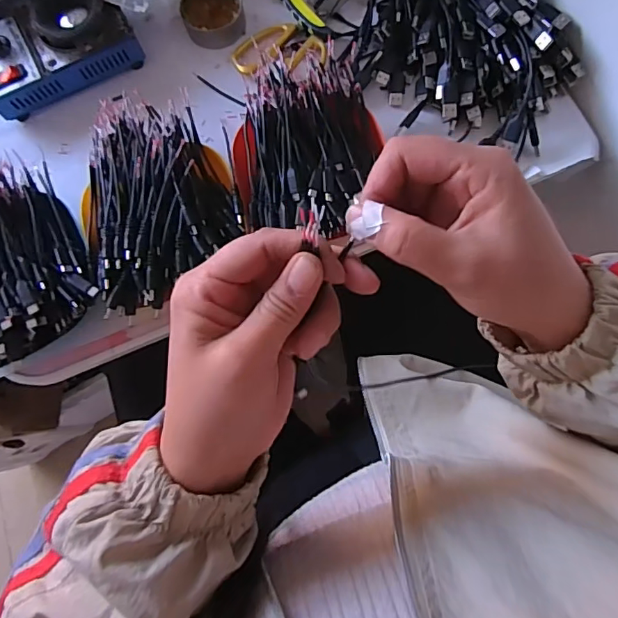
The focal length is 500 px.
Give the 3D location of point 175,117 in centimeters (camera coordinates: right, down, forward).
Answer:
(-12.1, -17.8, 43.3)

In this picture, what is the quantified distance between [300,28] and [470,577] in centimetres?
48.2

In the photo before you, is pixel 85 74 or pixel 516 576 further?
pixel 85 74

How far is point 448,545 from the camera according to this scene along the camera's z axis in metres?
0.265

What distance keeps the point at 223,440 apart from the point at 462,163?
0.165 meters

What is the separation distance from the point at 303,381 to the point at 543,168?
0.497 m

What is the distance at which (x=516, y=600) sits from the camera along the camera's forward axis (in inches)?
9.01

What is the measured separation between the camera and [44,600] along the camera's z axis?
27.8cm

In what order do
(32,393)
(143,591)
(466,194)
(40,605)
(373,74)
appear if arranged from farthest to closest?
1. (32,393)
2. (373,74)
3. (40,605)
4. (143,591)
5. (466,194)

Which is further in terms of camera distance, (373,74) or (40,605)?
(373,74)

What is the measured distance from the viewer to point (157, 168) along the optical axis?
1.348ft

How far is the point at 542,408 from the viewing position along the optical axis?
27.8 centimetres

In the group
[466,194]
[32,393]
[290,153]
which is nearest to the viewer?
[466,194]

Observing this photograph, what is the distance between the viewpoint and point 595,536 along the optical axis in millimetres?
245

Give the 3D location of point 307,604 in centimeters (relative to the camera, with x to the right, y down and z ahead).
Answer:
(0.0, 14.0, 27.4)

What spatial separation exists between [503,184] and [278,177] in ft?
0.796

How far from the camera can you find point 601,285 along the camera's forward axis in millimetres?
236

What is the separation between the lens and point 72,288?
0.405 meters

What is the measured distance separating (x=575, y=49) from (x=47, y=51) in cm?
50.4

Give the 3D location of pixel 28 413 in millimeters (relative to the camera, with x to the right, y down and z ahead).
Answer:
(-330, 113, 630)

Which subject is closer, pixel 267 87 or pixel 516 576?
pixel 516 576

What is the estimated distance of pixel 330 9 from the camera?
48.7cm

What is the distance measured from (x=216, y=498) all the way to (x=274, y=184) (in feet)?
0.839
